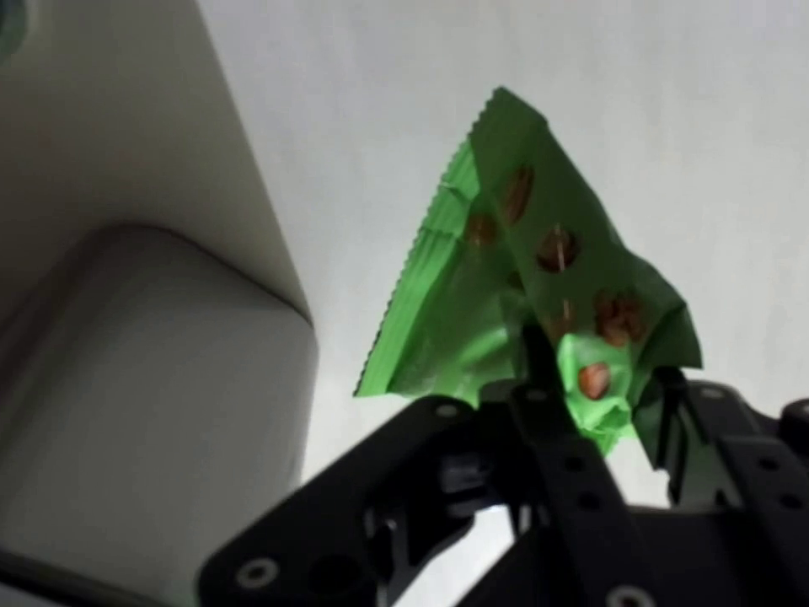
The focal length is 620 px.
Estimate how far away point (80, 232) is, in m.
0.272
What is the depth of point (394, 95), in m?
0.257
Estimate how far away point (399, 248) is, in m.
0.294
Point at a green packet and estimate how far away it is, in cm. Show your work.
Pixel: (520, 260)
Opposite edges: (416, 236), (699, 351)
Size in the image = √((699 − 416)² + (351 − 236)²) = 305 px
Real size ≈ 8.0 cm
Depth = focal length × real size ÷ size in the image = 620 × 8.0 ÷ 305 = 16.3 cm
